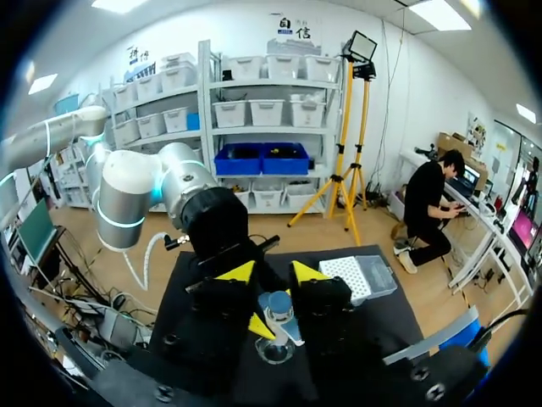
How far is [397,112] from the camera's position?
175.1 centimetres

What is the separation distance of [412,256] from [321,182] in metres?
1.298

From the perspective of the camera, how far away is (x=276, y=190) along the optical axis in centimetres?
183.7

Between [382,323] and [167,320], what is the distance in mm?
546

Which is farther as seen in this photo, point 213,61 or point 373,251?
point 213,61

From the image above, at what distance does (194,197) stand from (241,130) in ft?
4.656

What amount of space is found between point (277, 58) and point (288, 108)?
1.789 ft

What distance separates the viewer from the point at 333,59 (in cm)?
108.5

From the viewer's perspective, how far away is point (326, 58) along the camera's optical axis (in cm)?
107.9

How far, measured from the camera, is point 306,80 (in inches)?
47.73

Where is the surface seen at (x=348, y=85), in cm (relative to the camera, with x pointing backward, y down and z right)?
(-114.5, -91.3, 59.7)

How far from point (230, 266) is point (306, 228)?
1673mm

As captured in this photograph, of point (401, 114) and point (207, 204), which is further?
point (401, 114)

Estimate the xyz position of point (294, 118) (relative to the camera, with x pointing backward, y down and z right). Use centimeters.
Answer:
(-138.3, -66.7, 16.4)

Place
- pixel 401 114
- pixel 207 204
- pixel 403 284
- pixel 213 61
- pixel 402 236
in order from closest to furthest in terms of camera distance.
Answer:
pixel 207 204 < pixel 403 284 < pixel 213 61 < pixel 402 236 < pixel 401 114

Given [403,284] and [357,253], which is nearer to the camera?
[357,253]

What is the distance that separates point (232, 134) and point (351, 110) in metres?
1.411

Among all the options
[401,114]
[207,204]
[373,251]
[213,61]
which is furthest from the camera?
[401,114]

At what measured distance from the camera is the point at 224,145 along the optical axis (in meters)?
1.929

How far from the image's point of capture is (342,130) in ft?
4.420

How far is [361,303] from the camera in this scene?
36.9cm

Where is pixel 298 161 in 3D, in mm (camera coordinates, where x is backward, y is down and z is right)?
(-1515, -318, 206)

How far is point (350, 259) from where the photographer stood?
0.432 metres
